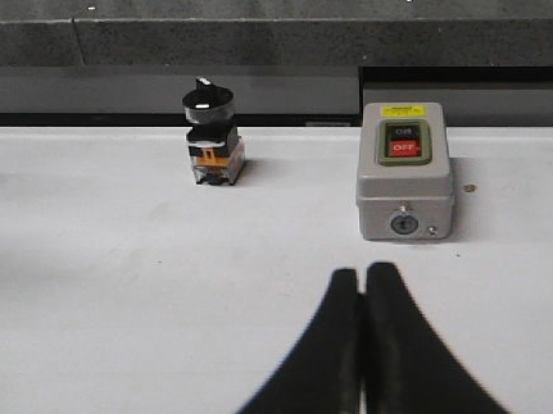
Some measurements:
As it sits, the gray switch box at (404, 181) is 5.2 centimetres tall.
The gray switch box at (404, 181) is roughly 5.4 centimetres across.
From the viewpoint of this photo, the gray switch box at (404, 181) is 36.7 centimetres away.
